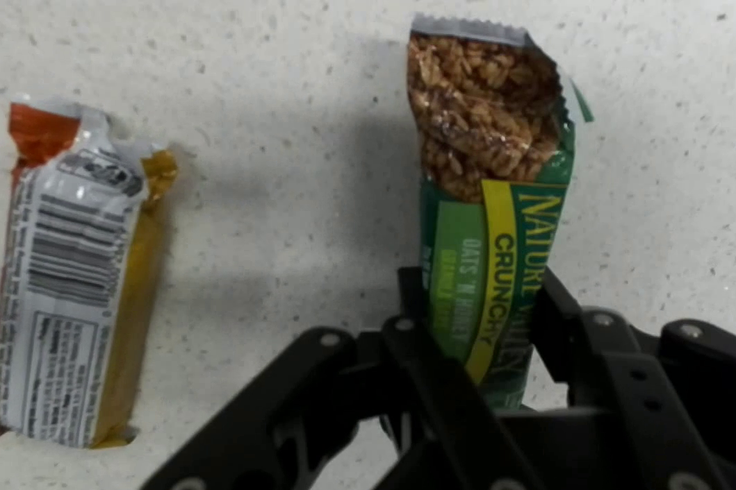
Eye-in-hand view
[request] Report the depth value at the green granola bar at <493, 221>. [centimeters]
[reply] 13.1 centimeters
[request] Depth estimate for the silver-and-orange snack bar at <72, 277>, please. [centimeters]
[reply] 15.3 centimeters
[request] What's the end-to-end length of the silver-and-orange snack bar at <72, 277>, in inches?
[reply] 4.6 inches
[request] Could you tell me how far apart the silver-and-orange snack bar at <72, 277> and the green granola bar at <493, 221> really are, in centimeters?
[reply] 12.5 centimeters
